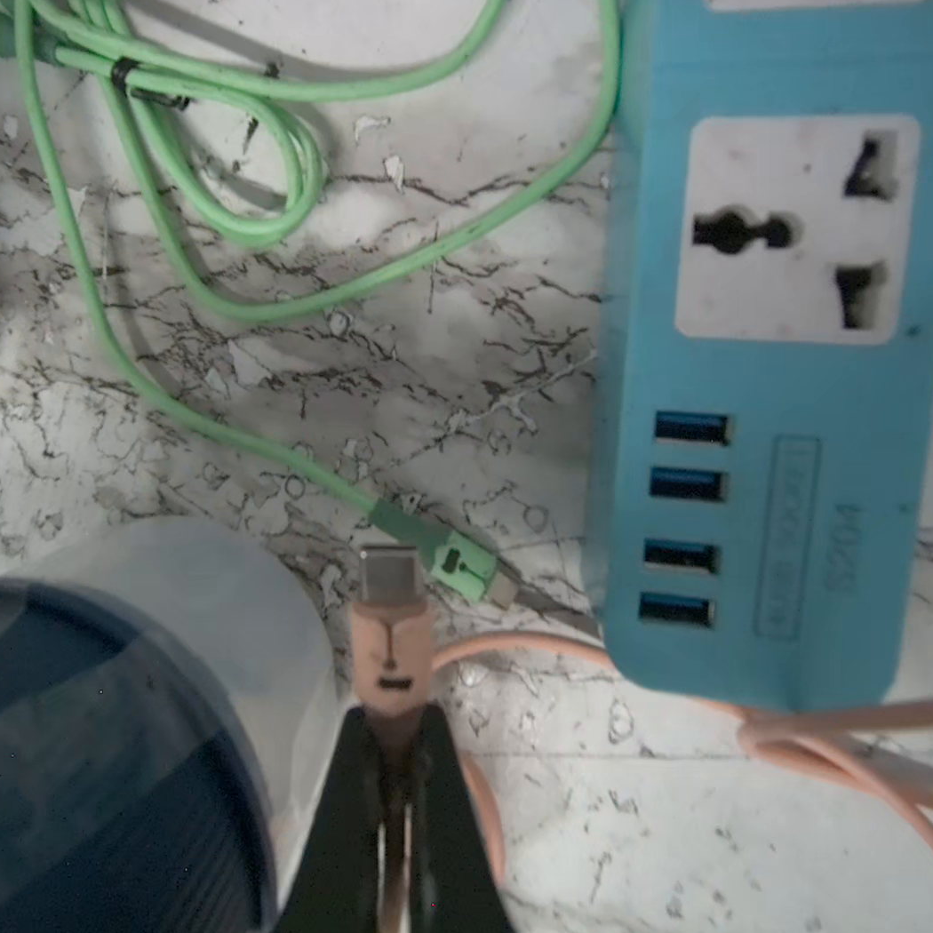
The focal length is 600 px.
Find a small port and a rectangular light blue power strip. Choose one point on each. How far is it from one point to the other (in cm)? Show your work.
Small port: pixel (703, 485), depth ~ 10.9 cm
Rectangular light blue power strip: pixel (809, 4), depth ~ 9.6 cm
Difference across the image ~ 7.4 cm
Depth difference = 10.9 - 9.6 = 1.3 cm
Straight-line distance = sqrt(difference across the image**2 + depth difference**2) = sqrt(7.4**2 + 1.3**2) = 7.5 cm
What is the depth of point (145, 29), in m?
0.15
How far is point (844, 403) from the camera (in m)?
0.10
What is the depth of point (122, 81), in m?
0.14
